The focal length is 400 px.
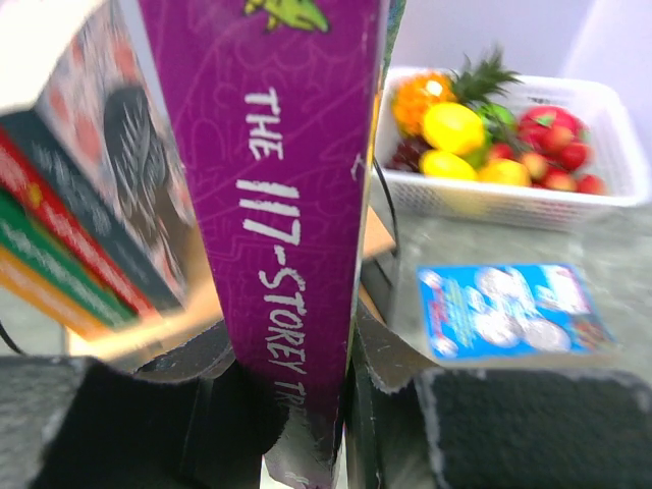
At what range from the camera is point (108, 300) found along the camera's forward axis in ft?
0.967

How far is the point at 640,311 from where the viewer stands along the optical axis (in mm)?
485

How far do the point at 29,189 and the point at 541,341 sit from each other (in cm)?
48.2

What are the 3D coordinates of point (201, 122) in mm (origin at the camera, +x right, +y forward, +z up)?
(-14, 45, 14)

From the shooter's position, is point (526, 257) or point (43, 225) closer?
point (43, 225)

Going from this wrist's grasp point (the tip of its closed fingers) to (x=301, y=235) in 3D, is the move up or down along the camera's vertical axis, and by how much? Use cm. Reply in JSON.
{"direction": "up", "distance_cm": 1.9}

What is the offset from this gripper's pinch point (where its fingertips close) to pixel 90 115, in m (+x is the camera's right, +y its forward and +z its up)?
(-0.126, 0.072, 0.091)

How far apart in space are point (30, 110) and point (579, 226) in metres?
0.601

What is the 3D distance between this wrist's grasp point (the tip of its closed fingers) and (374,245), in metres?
0.216

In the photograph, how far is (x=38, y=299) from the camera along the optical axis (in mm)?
268

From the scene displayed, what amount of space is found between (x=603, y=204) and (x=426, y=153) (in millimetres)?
228

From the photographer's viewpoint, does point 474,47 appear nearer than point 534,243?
No

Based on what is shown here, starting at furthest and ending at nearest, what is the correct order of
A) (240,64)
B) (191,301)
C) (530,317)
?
(530,317) → (191,301) → (240,64)

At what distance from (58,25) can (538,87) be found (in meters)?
0.626

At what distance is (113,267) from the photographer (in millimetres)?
273

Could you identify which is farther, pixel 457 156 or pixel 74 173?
pixel 457 156

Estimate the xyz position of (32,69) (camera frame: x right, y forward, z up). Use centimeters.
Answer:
(-14.3, 19.2, 8.6)

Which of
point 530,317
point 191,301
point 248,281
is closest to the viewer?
point 248,281

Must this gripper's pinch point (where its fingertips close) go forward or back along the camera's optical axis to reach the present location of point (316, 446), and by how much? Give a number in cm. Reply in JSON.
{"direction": "back", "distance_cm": 4.9}

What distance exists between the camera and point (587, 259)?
1.753 feet

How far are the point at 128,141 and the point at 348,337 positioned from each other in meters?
0.259

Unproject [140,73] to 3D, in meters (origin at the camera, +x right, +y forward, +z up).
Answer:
(-0.135, 0.289, 0.127)

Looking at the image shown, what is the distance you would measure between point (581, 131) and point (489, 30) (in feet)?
0.731

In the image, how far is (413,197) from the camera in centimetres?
54.4

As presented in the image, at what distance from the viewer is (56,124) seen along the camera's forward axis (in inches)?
7.43

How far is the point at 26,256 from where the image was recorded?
238 millimetres

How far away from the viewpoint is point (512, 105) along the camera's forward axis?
62.7 cm
